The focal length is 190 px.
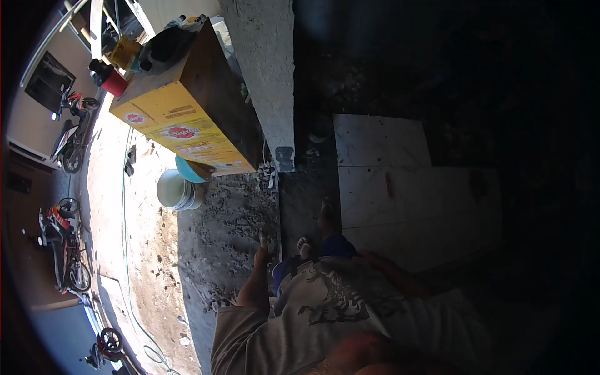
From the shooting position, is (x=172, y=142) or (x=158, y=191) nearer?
(x=172, y=142)

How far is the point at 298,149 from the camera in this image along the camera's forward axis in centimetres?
158.3

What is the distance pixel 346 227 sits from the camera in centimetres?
149.7

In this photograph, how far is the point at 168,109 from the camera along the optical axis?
22.58 inches

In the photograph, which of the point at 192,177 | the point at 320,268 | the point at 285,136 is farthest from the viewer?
the point at 192,177

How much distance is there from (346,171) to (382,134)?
1.651 ft

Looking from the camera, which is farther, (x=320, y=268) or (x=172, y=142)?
(x=172, y=142)

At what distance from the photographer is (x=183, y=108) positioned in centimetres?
58.9

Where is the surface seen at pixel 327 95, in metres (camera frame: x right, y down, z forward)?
(0.284, -0.809, 1.621)

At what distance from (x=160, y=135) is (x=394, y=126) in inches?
71.85

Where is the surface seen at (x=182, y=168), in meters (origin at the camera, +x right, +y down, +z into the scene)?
(-0.798, -0.106, 1.172)

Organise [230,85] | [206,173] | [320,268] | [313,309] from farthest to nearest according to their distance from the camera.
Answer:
1. [206,173]
2. [230,85]
3. [320,268]
4. [313,309]

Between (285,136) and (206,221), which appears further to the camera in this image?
(206,221)

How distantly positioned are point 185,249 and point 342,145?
173.6cm

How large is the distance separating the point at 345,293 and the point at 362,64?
2.06 m

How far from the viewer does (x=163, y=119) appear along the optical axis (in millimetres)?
616

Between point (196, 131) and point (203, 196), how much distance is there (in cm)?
96.0

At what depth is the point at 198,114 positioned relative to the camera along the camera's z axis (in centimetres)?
64.2

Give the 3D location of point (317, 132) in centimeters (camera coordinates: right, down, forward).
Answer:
(17.8, -43.9, 159.8)

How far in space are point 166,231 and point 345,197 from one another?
1863 mm

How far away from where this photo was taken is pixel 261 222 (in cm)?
149.3

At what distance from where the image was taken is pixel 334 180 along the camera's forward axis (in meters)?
1.55

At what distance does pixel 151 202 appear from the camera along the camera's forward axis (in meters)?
1.73
